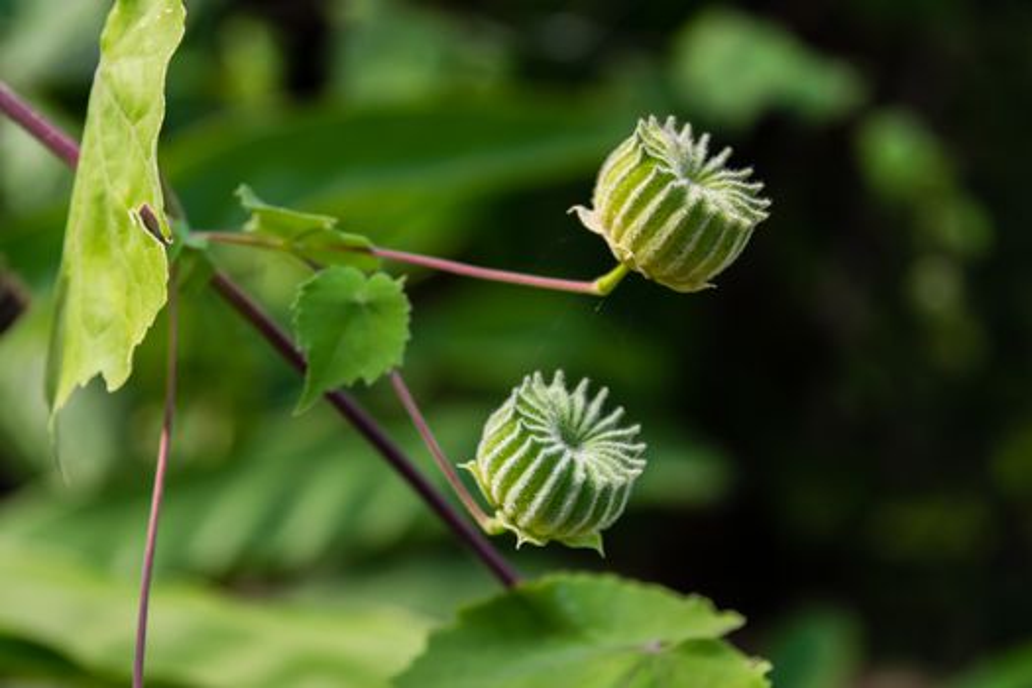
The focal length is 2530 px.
Prompt: The green seed pod at pixel (673,205): how wide? Round it. Write numbers in words.
Response: Two centimetres

Prompt: How long is the vine stem at pixel (439,264) from one end to the other? Round it. Write numbers in words.
Response: Five centimetres

Prompt: Compute the depth of the green seed pod at pixel (673,205) in camera coordinates. Round it. Write numbers in words.
Response: Twenty-seven centimetres

